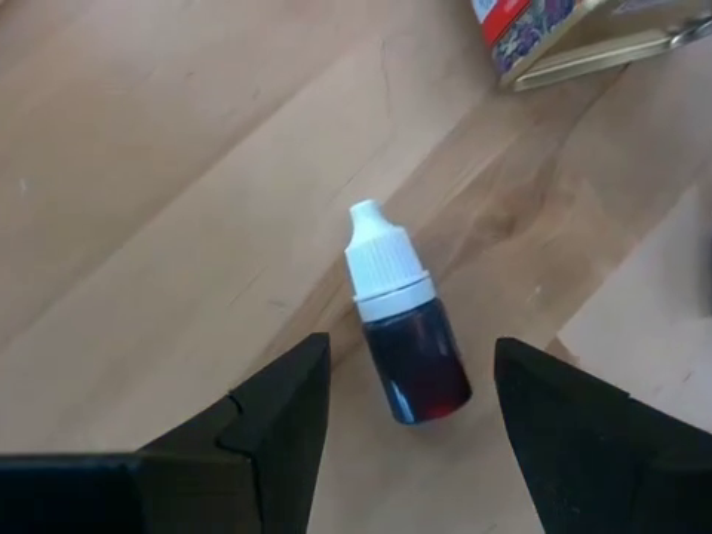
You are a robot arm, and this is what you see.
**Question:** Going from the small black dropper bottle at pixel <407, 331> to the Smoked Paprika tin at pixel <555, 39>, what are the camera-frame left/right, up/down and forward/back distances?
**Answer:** 2.9 centimeters to the right / 5.9 centimeters up / 0.6 centimeters back.

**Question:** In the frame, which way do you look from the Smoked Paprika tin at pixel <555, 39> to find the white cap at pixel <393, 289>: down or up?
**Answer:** Down.

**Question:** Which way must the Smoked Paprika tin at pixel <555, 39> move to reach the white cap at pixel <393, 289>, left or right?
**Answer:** Left.

